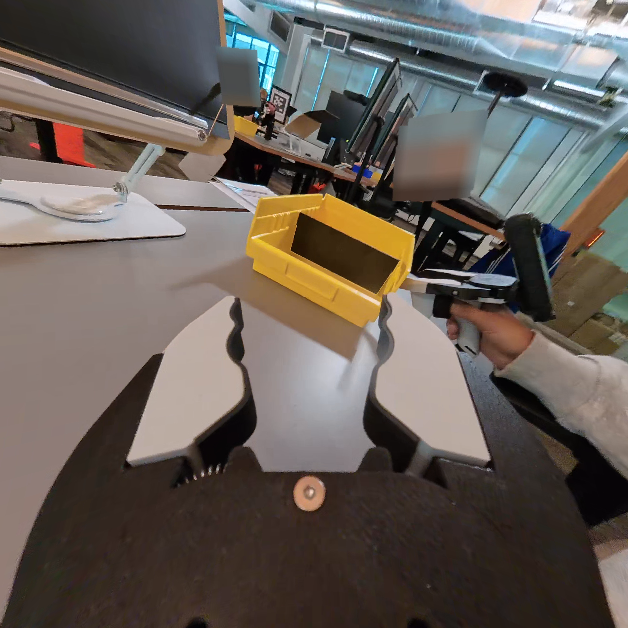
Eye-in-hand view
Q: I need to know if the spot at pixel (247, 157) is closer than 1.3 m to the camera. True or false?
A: False.
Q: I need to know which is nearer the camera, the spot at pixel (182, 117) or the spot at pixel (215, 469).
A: The spot at pixel (215, 469).
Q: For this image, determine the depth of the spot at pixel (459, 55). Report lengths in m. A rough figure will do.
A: 4.2 m.
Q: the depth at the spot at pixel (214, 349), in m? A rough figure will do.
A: 0.1 m.
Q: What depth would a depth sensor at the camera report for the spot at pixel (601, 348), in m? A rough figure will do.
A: 3.4 m.
